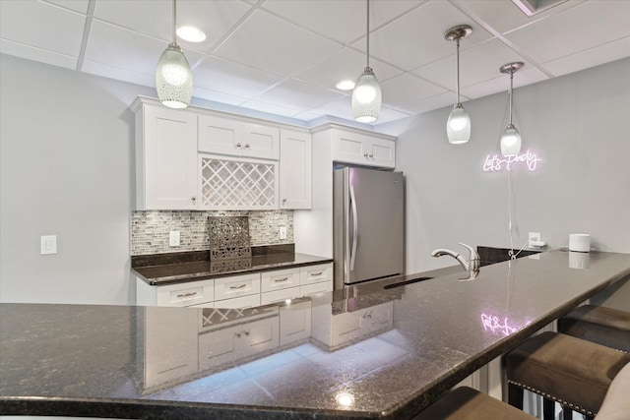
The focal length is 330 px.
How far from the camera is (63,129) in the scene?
2.40 meters

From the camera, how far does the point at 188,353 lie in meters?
0.76

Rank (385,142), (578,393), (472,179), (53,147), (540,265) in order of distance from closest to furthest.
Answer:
(578,393), (540,265), (53,147), (472,179), (385,142)

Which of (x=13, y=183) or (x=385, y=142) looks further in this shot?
(x=385, y=142)

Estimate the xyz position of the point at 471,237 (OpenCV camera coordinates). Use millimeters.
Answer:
(1463, 259, 3105)

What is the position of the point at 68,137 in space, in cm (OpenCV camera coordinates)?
(-180, -53, 242)

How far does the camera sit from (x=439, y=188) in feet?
11.0

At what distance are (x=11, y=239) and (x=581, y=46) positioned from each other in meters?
3.91

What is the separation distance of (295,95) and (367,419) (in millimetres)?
2814

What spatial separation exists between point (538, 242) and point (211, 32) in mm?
2830

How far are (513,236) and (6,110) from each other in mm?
3903

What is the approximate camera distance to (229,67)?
7.81ft

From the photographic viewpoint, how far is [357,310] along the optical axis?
112cm

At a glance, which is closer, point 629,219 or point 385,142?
point 629,219

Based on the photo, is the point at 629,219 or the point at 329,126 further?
the point at 329,126

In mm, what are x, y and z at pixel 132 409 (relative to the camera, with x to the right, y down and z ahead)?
(-309, 339, 561)

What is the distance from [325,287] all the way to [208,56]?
2.17m

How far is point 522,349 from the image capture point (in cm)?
130

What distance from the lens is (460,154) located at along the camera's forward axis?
3.20m

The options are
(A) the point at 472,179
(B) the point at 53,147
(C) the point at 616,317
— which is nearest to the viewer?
(C) the point at 616,317

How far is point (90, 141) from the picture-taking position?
251cm

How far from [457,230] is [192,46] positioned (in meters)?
2.72

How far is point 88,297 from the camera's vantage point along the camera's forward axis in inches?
98.1
